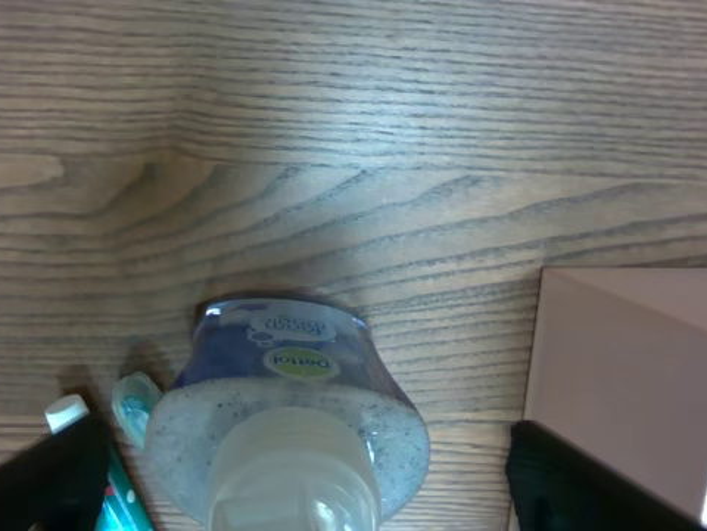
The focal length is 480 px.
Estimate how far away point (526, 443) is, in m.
0.087
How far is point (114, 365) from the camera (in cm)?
22.7
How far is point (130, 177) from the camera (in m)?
0.209
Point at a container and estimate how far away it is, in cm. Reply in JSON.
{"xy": [286, 449], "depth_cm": 11.2}
